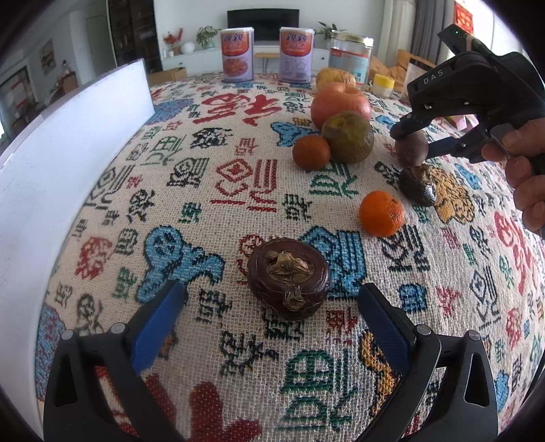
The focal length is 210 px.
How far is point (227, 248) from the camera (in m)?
0.131
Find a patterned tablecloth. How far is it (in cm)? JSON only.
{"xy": [238, 190], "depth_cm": 16.0}
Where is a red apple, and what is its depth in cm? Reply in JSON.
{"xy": [340, 104], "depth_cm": 17.8}
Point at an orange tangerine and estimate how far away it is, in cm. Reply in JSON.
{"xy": [382, 213], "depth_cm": 12.1}
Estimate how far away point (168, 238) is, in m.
0.134
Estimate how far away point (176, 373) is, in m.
0.083
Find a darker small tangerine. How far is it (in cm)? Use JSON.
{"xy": [311, 152], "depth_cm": 16.0}
